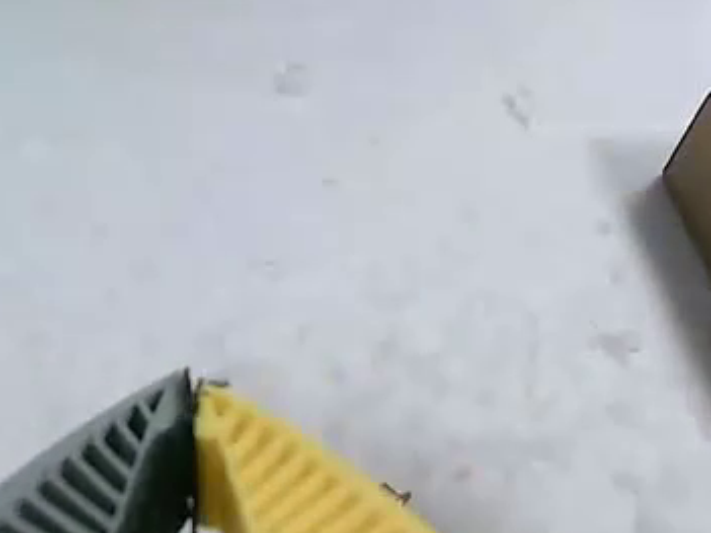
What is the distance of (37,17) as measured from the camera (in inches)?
14.52

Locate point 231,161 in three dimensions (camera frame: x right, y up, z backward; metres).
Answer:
(-0.048, 0.041, -0.352)

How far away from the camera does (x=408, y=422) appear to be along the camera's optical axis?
1.008ft

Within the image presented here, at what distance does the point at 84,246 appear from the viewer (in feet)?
1.040

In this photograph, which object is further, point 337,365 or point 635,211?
point 635,211

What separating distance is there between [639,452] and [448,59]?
0.590ft

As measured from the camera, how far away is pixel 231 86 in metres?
0.373

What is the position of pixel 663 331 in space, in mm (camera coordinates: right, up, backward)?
(109, -23, -350)

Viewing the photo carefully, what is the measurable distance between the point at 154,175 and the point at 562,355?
6.32 inches

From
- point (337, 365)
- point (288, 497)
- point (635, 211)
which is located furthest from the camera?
point (635, 211)

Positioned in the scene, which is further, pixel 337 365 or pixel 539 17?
pixel 539 17

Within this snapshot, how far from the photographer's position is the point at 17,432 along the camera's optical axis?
0.275 m

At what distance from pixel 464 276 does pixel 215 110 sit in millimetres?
117

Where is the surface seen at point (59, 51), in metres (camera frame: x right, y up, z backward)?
(-0.121, 0.088, -0.362)

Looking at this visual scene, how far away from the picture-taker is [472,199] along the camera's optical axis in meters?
0.367

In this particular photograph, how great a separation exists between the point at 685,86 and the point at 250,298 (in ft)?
0.749

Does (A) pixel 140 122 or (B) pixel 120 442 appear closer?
(B) pixel 120 442

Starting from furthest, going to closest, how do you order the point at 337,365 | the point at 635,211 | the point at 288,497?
the point at 635,211 > the point at 337,365 > the point at 288,497

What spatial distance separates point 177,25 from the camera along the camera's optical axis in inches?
15.09

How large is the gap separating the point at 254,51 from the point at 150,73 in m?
0.046

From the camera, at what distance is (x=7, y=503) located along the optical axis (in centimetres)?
9.2

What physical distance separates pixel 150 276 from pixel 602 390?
16.0 centimetres

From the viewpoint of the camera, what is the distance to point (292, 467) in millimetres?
104
